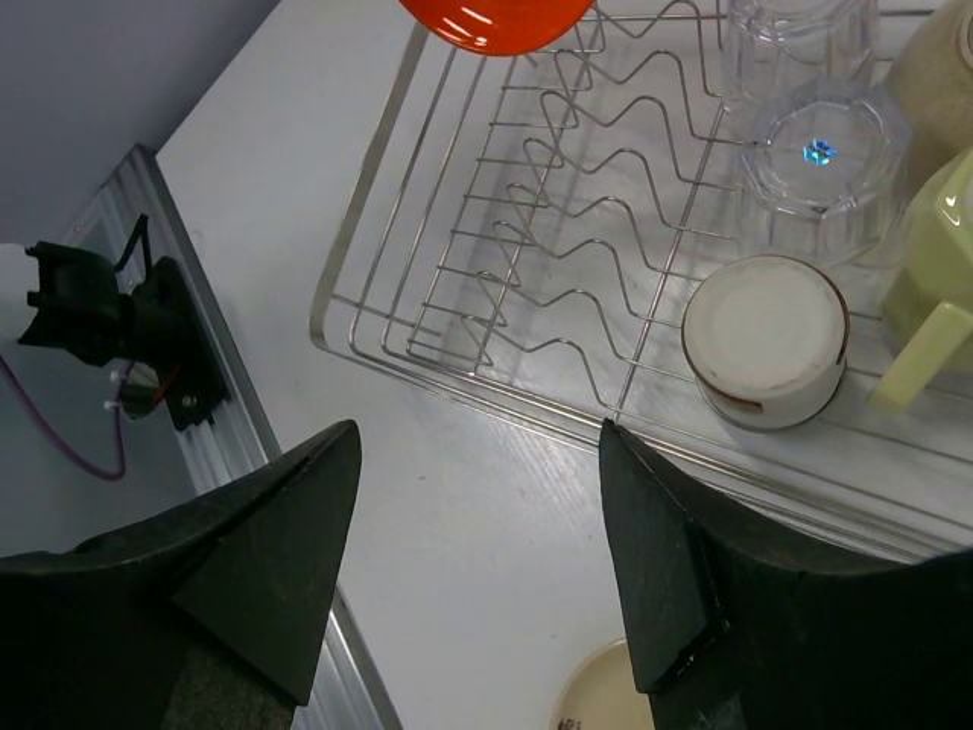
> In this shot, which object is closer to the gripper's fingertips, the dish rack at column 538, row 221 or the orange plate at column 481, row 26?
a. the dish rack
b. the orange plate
b
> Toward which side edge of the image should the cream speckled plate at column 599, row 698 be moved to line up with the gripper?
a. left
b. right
a
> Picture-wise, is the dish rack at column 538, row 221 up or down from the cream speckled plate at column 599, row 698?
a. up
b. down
a
